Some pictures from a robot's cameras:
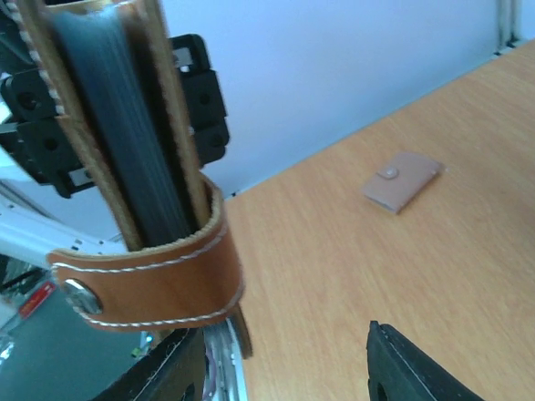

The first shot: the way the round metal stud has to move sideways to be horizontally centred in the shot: right.
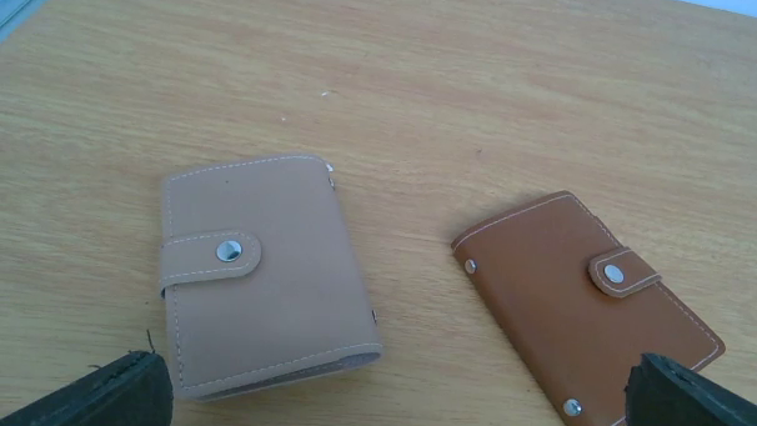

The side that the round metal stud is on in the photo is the left.
